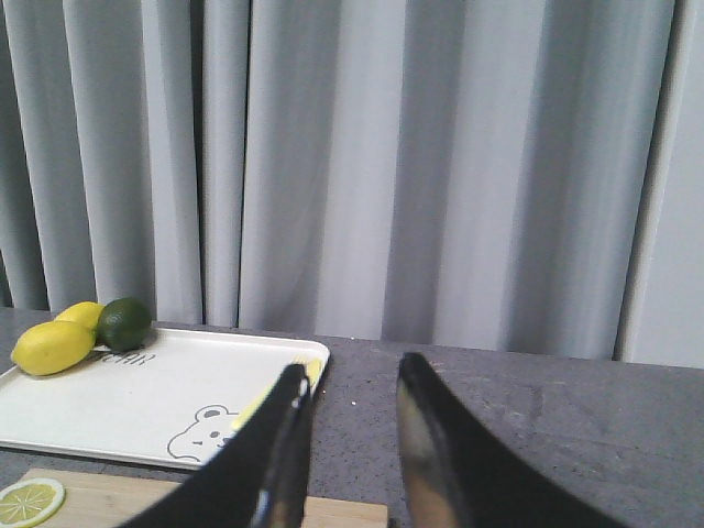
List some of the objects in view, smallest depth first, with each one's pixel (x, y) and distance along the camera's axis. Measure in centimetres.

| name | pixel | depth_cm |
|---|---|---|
| wooden cutting board | [92, 501] | 45.7 |
| white tray | [172, 402] | 61.9 |
| yellow lemon | [53, 347] | 65.1 |
| yellow lemon | [86, 314] | 72.4 |
| gray curtain | [470, 174] | 73.6 |

